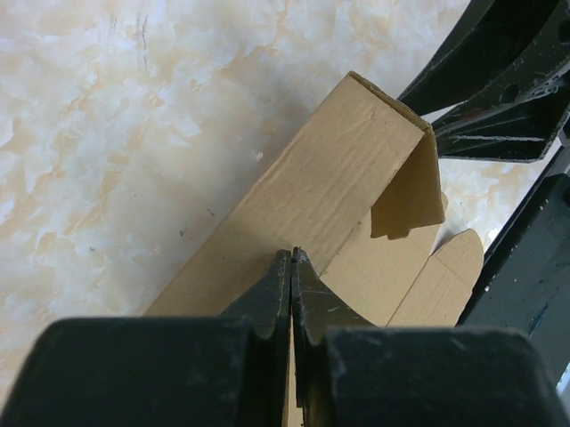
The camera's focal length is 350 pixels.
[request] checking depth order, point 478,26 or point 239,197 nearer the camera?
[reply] point 478,26
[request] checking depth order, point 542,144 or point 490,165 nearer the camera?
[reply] point 542,144
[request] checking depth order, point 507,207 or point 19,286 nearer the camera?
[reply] point 19,286
